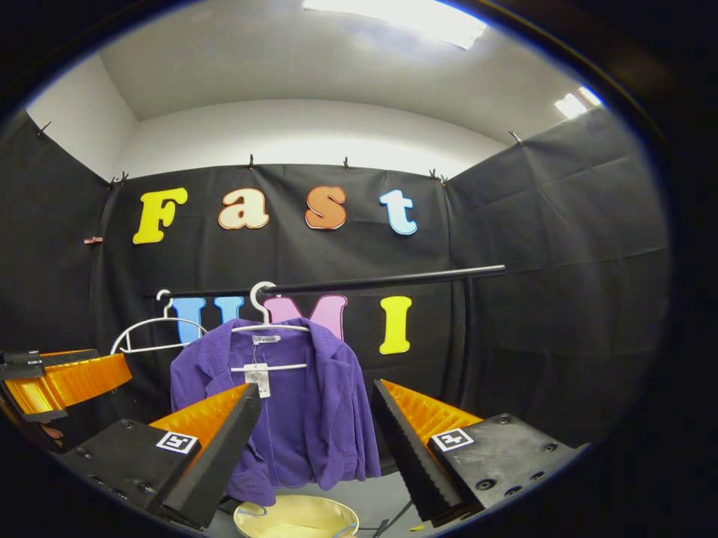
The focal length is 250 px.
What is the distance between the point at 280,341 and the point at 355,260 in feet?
2.232

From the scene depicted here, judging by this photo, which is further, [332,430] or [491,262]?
[491,262]

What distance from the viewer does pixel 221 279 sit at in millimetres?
849

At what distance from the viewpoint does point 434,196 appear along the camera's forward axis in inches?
54.26

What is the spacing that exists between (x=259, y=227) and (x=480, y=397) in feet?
4.853

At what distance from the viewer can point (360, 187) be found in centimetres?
118.3

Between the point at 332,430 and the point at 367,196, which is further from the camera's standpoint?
the point at 367,196

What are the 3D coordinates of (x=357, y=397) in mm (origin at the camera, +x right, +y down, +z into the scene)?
(11, 316, 456)

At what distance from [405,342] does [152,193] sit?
4.876ft

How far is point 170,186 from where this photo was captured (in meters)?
0.847

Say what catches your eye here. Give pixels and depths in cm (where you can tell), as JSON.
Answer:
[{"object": "purple cardigan", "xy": [290, 403], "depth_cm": 40.1}, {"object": "black rail", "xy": [372, 282], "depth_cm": 34.9}, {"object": "white hanger", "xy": [266, 314]}, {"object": "pale yellow hamper", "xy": [295, 517]}]

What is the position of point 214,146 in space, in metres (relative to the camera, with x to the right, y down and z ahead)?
(-0.974, -1.028, 1.264)

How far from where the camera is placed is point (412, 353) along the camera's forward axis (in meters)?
1.014

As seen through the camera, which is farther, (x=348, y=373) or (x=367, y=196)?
(x=367, y=196)

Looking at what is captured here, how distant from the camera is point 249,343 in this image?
392 millimetres

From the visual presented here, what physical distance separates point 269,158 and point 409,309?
3.677 ft

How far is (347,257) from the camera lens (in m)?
1.052

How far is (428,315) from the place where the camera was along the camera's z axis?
108.6cm
